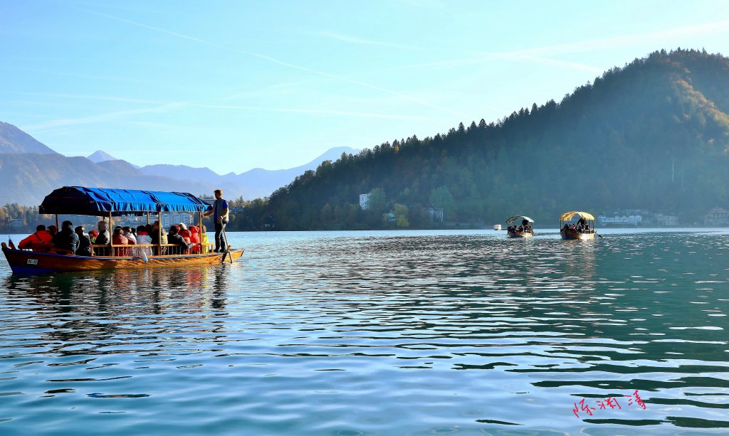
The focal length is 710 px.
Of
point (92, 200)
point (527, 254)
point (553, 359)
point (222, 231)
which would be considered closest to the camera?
point (553, 359)

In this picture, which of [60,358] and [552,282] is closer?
[60,358]

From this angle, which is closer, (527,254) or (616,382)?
(616,382)

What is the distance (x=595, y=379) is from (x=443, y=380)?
8.55ft

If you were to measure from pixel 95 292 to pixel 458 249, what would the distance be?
53.0 m

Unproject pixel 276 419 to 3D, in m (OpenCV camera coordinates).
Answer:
(-1.22, 2.80, 9.84)

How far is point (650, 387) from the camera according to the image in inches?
454

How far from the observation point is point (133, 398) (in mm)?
11047

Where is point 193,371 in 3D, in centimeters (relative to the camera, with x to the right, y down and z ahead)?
(-314, 282, 1303)

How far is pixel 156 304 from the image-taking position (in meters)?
24.8

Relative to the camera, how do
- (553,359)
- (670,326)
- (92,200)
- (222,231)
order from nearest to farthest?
(553,359) → (670,326) → (92,200) → (222,231)

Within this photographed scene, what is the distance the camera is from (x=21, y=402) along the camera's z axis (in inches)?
431

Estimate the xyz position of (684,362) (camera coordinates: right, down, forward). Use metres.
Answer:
(6.20, 2.80, 13.74)

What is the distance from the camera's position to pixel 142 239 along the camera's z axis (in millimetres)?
44656

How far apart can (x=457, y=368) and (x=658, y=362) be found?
4033 millimetres

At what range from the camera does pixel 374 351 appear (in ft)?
49.7

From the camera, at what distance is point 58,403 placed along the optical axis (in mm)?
10875

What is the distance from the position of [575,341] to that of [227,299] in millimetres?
14484

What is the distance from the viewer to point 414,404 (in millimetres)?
10531

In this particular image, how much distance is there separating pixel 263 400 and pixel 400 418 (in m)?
2.33

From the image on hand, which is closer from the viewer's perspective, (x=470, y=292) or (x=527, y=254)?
(x=470, y=292)

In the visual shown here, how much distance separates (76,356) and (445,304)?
1293cm

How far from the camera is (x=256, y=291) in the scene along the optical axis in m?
29.7
